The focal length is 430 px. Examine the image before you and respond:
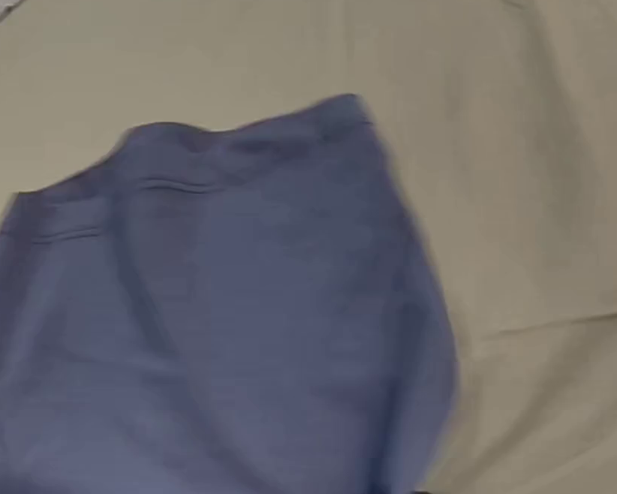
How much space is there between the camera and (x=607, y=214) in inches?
4.69

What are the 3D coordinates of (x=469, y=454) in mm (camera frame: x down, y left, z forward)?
(53, -40, 94)

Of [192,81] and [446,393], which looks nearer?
[446,393]

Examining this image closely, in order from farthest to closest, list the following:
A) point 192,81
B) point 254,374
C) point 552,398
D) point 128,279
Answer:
1. point 192,81
2. point 128,279
3. point 254,374
4. point 552,398

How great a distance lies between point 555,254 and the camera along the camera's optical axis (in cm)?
11.6

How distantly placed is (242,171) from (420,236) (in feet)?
0.228

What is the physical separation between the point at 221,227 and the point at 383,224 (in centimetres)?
5.5

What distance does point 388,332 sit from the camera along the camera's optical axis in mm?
116

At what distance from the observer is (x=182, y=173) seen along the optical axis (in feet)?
0.534

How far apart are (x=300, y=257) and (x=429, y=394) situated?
0.189 ft

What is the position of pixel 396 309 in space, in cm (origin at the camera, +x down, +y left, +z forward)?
(1.8, -2.5, 11.9)

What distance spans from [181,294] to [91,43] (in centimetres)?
22.8

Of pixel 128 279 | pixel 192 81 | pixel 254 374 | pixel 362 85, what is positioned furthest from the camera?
pixel 192 81

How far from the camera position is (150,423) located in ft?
0.384

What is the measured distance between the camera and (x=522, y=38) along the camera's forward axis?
175 millimetres

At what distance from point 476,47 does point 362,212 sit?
10.6cm

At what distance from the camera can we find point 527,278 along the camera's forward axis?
114 millimetres

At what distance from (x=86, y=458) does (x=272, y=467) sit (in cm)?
6.4

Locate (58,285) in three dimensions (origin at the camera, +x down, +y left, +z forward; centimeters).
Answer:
(1.1, 10.1, 15.4)

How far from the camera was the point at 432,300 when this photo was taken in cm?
11.7

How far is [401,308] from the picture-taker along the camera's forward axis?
0.388 ft
